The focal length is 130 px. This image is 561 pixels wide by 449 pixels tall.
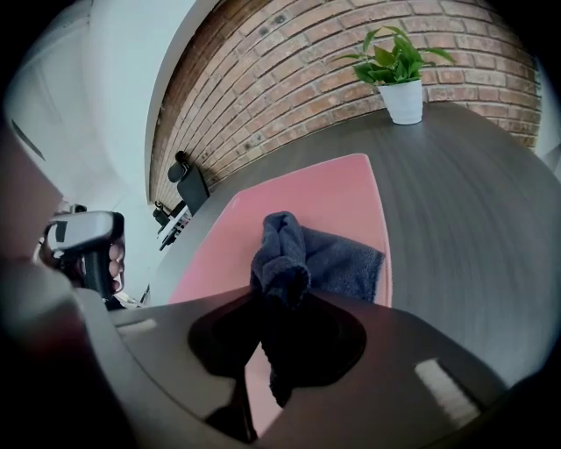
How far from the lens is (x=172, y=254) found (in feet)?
1.602

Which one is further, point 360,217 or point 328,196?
point 328,196

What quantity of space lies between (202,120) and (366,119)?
2.616ft

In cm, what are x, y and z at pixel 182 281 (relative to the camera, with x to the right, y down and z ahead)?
(-25.2, 16.0, 27.7)

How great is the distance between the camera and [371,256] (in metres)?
0.111

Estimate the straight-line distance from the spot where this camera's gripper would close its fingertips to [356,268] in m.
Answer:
0.078

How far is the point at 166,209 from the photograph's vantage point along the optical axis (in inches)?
100.11

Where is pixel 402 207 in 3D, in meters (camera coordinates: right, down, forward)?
(0.137, -0.014, 0.118)

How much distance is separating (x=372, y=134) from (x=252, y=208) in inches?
13.24

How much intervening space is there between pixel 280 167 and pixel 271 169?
0.173 ft

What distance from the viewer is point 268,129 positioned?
535 millimetres

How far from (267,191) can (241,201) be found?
10.2cm

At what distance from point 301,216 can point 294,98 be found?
0.495m

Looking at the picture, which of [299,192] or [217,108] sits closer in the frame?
[299,192]

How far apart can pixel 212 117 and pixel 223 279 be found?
0.781m

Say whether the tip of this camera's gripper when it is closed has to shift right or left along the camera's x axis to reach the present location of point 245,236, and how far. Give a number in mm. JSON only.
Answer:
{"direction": "left", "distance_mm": 60}

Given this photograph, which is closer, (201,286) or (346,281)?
(346,281)

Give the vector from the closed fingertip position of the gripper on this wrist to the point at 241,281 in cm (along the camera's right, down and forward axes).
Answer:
(-5.0, 3.6, 7.2)

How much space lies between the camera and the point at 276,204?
26.0cm

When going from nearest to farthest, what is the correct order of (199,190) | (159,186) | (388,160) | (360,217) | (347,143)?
(360,217), (388,160), (347,143), (199,190), (159,186)

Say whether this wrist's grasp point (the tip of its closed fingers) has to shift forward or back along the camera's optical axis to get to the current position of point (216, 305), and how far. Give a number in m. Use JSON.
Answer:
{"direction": "back", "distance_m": 0.046}

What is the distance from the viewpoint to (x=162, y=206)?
7.978 feet

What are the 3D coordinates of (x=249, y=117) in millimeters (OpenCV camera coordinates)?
(-144, -470, 511)

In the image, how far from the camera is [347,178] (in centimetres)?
19.7

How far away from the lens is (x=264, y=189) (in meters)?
0.340

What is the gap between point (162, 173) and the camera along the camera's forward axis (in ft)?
4.078

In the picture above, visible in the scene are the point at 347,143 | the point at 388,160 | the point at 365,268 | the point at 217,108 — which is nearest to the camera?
the point at 365,268
